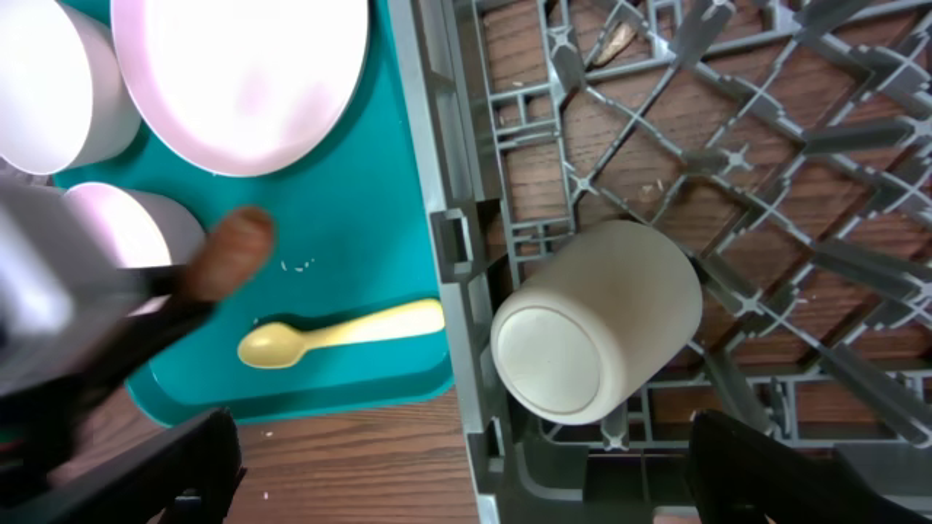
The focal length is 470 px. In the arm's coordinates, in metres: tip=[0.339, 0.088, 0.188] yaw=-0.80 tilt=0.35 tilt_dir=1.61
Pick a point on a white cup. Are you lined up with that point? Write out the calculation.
White cup: pixel (597, 320)
Where the gripper would land: (523, 310)
Error right in the picture: about 0.025 m
Error up in the picture: about 0.000 m
Picture right, in the arm's axes = (cos(yaw), sin(yaw)) = (cos(-0.80), sin(-0.80)) = (0.697, -0.717)
Picture up, in the arm's axes = (-sin(yaw), cos(yaw)) = (0.717, 0.697)
Move = error right * picture right + error up * picture up = 0.025 * (0.697, -0.717) + 0.000 * (0.717, 0.697) = (0.017, -0.018) m
New position = tip + move = (0.339, 0.088) + (0.017, -0.018) = (0.356, 0.070) m
Distance to move = sqrt(0.017^2 + (-0.018)^2) = 0.025 m
Lined up (within 0.02 m)? 0.025 >= 0.02, so no
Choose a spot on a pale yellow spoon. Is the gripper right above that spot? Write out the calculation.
Pale yellow spoon: pixel (277, 344)
Where the gripper would land: (523, 310)
Error right in the picture: about -0.186 m
Error up in the picture: about -0.071 m
Picture right, in the arm's axes = (cos(yaw), sin(yaw)) = (cos(-0.80), sin(-0.80)) = (0.697, -0.717)
Picture up, in the arm's axes = (-sin(yaw), cos(yaw)) = (0.717, 0.697)
Move = error right * picture right + error up * picture up = -0.186 * (0.697, -0.717) + (-0.071) * (0.717, 0.697) = (-0.181, 0.084) m
New position = tip + move = (0.339, 0.088) + (-0.181, 0.084) = (0.158, 0.172) m
Distance to move = sqrt((-0.181)^2 + 0.084^2) = 0.200 m
Lined up (within 0.02 m)? 0.200 >= 0.02, so no
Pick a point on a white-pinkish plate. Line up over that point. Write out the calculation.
White-pinkish plate: pixel (241, 67)
Where the gripper would land: (523, 310)
Error right in the picture: about -0.206 m
Error up in the picture: about 0.117 m
Picture right, in the arm's axes = (cos(yaw), sin(yaw)) = (cos(-0.80), sin(-0.80)) = (0.697, -0.717)
Picture up, in the arm's axes = (-sin(yaw), cos(yaw)) = (0.717, 0.697)
Move = error right * picture right + error up * picture up = -0.206 * (0.697, -0.717) + 0.117 * (0.717, 0.697) = (-0.060, 0.229) m
New position = tip + move = (0.339, 0.088) + (-0.060, 0.229) = (0.279, 0.317) m
Distance to move = sqrt((-0.060)^2 + 0.229^2) = 0.237 m
Lined up before the move (within 0.02 m)? 0.237 >= 0.02, so no
